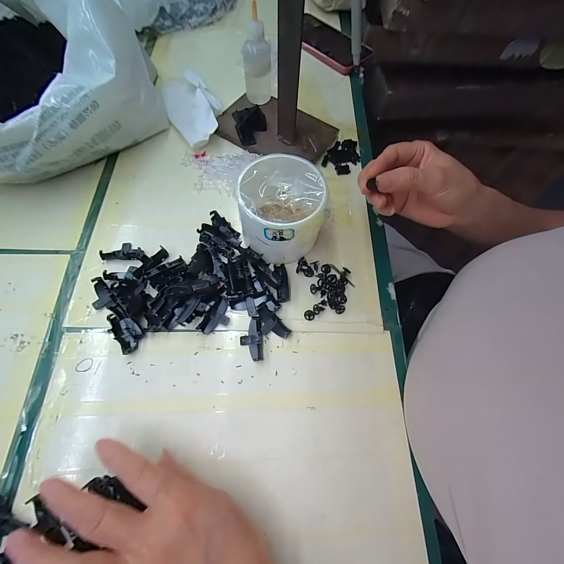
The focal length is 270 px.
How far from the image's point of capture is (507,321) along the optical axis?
26.5 cm

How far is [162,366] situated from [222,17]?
586mm

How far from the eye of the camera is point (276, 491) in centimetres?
22.1

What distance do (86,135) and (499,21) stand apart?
0.67 m

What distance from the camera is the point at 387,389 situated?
254 mm

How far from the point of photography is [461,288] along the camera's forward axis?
0.956 feet

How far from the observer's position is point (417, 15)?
44.5 centimetres

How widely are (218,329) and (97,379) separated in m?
0.12

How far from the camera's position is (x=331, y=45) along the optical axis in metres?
0.55

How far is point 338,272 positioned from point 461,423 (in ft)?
0.58

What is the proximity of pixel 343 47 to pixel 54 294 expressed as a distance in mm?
661

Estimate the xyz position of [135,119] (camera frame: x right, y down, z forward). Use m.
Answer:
(-0.174, -0.193, 0.321)

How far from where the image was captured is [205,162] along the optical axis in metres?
0.35

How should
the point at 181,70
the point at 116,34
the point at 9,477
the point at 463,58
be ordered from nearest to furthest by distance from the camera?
the point at 9,477 < the point at 116,34 < the point at 181,70 < the point at 463,58

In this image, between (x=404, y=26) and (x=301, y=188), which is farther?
(x=404, y=26)

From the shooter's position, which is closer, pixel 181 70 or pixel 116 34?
pixel 116 34

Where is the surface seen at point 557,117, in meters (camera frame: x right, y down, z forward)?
(0.592, -0.353, 0.579)

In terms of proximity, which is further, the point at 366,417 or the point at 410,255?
the point at 410,255

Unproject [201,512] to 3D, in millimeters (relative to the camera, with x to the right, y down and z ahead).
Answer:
(-51, 146, 171)

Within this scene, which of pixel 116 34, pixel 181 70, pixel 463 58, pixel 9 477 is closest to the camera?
pixel 9 477

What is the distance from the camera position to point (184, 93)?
37.8 cm

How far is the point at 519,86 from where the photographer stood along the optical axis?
1.755 ft
